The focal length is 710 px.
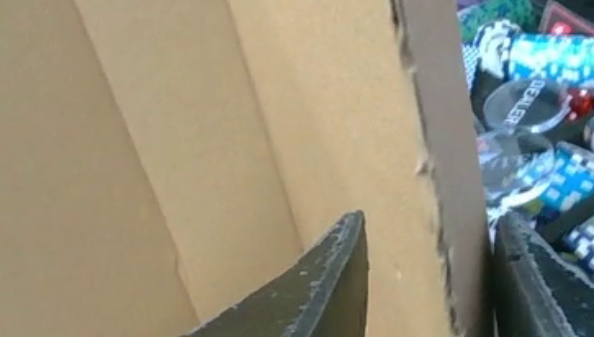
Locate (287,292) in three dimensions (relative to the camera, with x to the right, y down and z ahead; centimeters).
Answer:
(-0.1, 1.7, 10.1)

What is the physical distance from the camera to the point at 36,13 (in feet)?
0.754

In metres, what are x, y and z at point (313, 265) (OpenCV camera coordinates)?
(0.003, 0.015, 0.113)

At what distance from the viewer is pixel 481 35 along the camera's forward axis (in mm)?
458

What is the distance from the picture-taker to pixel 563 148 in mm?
361

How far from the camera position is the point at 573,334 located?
7.9 centimetres

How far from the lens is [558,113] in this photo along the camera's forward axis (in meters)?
0.387

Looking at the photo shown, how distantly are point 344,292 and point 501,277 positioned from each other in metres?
0.026

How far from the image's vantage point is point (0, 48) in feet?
0.744

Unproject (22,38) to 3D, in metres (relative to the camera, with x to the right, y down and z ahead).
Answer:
(-0.080, -0.039, 0.229)

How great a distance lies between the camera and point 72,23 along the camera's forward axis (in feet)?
0.776

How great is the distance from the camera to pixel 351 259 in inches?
4.81

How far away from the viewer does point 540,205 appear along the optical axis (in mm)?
341

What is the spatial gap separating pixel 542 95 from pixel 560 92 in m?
0.011
